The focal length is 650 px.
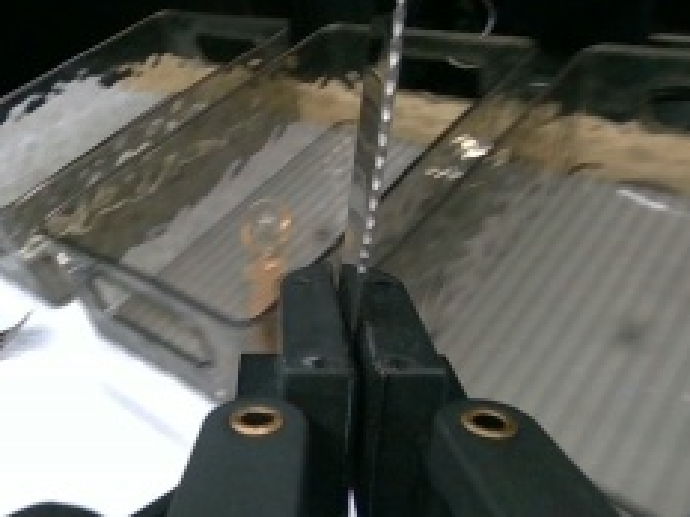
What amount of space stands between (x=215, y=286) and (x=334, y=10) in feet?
4.05

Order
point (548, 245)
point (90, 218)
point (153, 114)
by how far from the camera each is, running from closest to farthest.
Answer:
point (90, 218)
point (548, 245)
point (153, 114)

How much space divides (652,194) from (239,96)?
251 mm

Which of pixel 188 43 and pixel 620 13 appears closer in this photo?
pixel 188 43

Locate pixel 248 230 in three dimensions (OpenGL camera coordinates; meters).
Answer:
(-0.063, 0.018, -0.412)

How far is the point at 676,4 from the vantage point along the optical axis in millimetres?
1877

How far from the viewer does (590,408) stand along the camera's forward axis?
0.28 m

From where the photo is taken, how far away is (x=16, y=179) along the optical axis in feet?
1.60

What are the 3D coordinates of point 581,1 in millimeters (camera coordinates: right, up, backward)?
(527, 582, -1537)

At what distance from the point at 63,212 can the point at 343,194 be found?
18.0 centimetres

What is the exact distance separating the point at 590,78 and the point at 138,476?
0.32 meters

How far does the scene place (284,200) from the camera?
434 mm

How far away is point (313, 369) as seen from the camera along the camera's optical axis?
7.7cm

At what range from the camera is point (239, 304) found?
1.175 ft

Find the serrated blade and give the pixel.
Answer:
[379, 90]

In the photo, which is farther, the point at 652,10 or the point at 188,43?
the point at 652,10

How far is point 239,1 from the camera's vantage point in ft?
4.84

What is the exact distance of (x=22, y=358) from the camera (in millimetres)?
352
